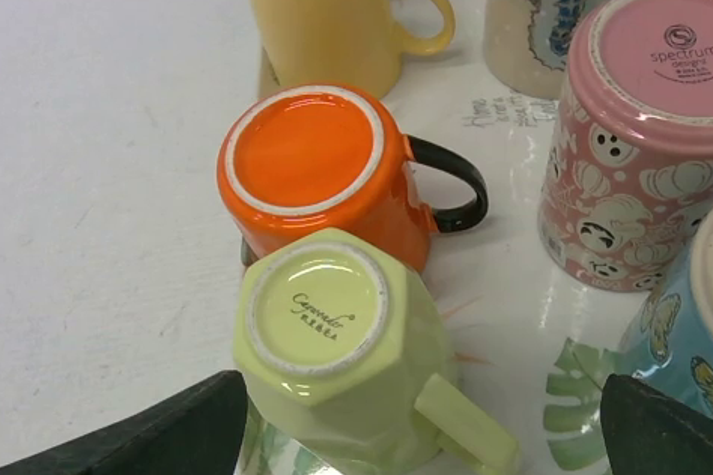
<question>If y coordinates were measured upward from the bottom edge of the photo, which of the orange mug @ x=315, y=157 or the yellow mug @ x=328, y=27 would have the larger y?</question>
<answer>the yellow mug</answer>
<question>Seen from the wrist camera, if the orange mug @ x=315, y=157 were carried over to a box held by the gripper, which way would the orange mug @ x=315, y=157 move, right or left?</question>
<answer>right</answer>
